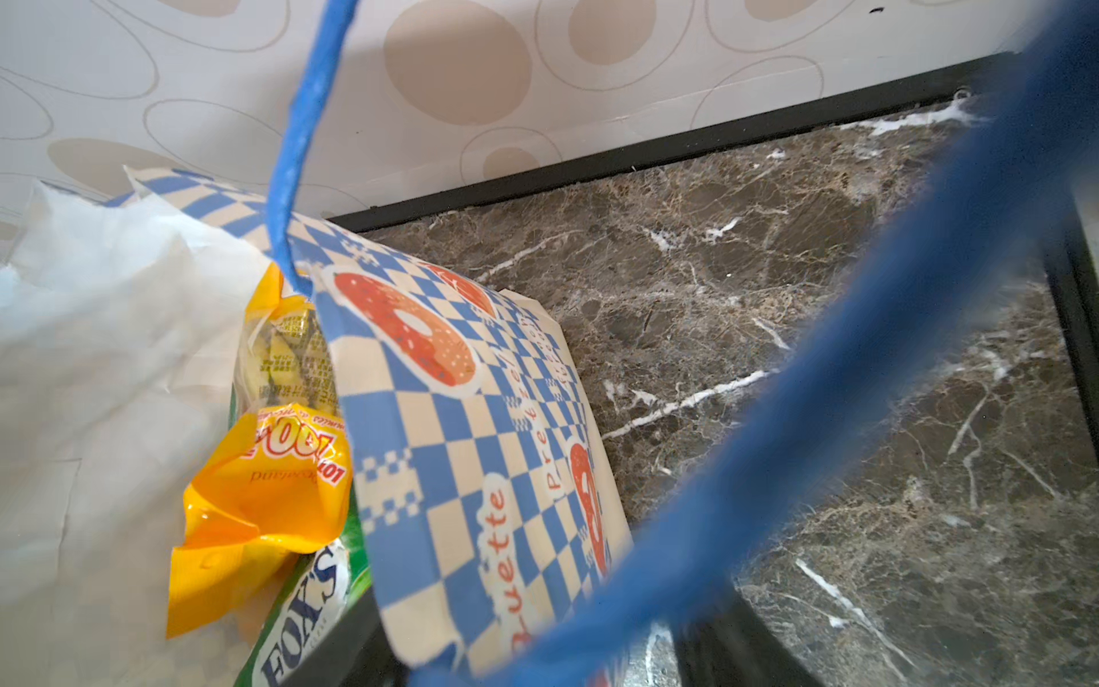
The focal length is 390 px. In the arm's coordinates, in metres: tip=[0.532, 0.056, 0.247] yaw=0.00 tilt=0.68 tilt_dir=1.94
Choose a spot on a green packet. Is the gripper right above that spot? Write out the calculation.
Green packet: at (326, 585)
Going straight down, the gripper lands at: (622, 451)
Gap right in the picture: about -0.120 m
Gap up in the picture: about -0.040 m
Picture right, in the arm's axes = (cos(yaw), sin(yaw)) = (cos(0.00), sin(0.00)) = (1.000, 0.000)
Picture up, in the arm's axes = (-sin(yaw), cos(yaw)) = (0.000, 1.000)
Move = gap right * picture right + gap up * picture up = -0.120 * (1.000, 0.000) + (-0.040) * (0.000, 1.000) = (-0.120, -0.040) m
Goal = tip + move = (0.532, 0.056) + (-0.120, -0.040) = (0.412, 0.016) m
Length of the move = sqrt((-0.120)^2 + (-0.040)^2) = 0.126 m
Lined up (within 0.02 m)? 0.126 >= 0.02, so no
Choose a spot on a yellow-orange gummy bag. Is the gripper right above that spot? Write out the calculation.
Yellow-orange gummy bag: at (265, 499)
Going straight down, the gripper lands at: (622, 451)
Gap right in the picture: about -0.134 m
Gap up in the picture: about -0.002 m
Picture right, in the arm's axes = (cos(yaw), sin(yaw)) = (cos(0.00), sin(0.00)) = (1.000, 0.000)
Picture up, in the arm's axes = (-sin(yaw), cos(yaw)) = (0.000, 1.000)
Move = gap right * picture right + gap up * picture up = -0.134 * (1.000, 0.000) + (-0.002) * (0.000, 1.000) = (-0.134, -0.002) m
Goal = tip + move = (0.532, 0.056) + (-0.134, -0.002) = (0.398, 0.054) m
Length of the move = sqrt((-0.134)^2 + (-0.002)^2) = 0.134 m
Lined up (within 0.02 m)? 0.134 >= 0.02, so no
